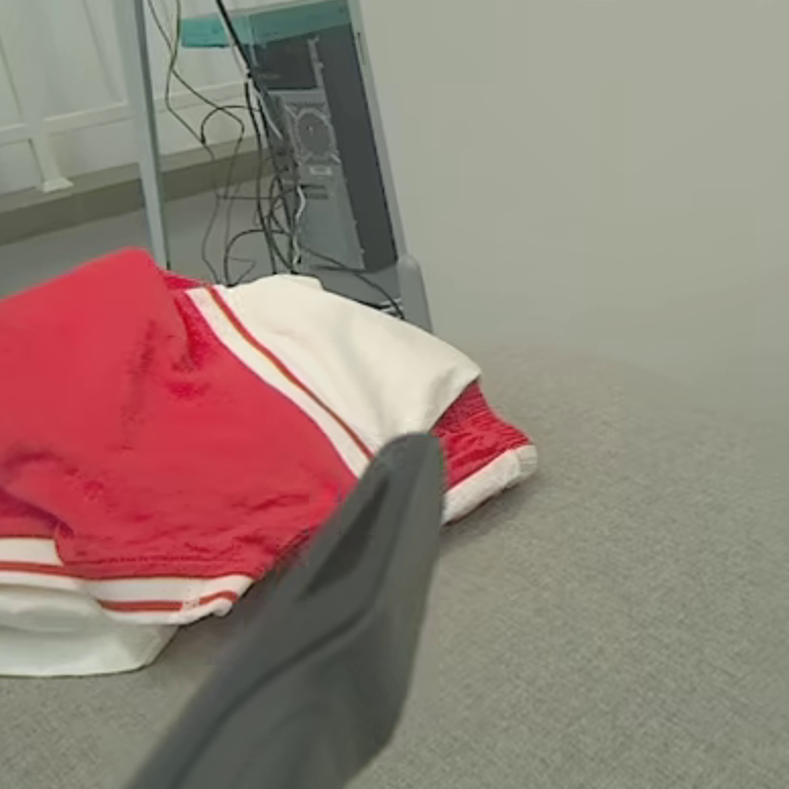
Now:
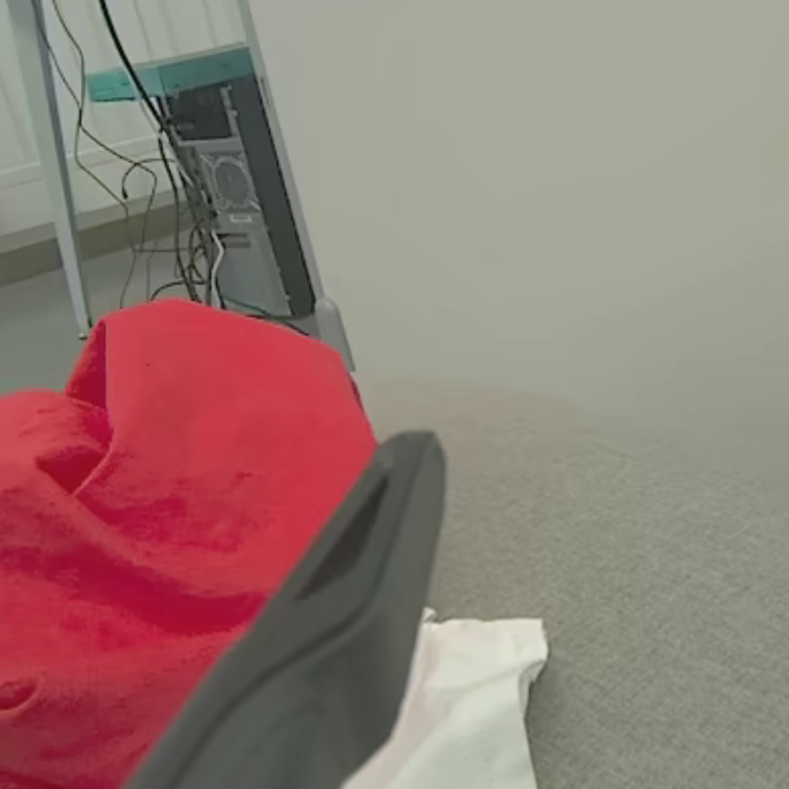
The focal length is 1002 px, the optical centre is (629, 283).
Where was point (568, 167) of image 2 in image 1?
[662, 138]
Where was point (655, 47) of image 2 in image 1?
[764, 20]
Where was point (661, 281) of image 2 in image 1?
[751, 258]
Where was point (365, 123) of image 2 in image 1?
[456, 81]
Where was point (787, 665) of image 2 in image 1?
out of view
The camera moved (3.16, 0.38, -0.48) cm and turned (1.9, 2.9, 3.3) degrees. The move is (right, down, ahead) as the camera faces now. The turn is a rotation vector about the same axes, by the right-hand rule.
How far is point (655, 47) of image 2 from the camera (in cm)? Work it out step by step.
In image 1: (764, 20)
Lens distortion: small
With the camera's turn undone = (764, 20) rotated by (-1.9, -2.9, -3.3) degrees = (698, 51)
Shift in x = 698 - 655 = 43 px
Pixels from centre = 698 - 629 = 69 px
Depth = (focal length * move right - pixels from centre * move ahead) / shift = (1002 * 3.16 - 69 * (-0.48)) / 43 = (3166.32 - (-33.12)) / 43 = 3199.44 / 43 = 74.4 cm
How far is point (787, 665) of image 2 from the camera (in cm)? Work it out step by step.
In image 1: out of view, so can't triangulate
Estimated depth ~ 30.5 cm
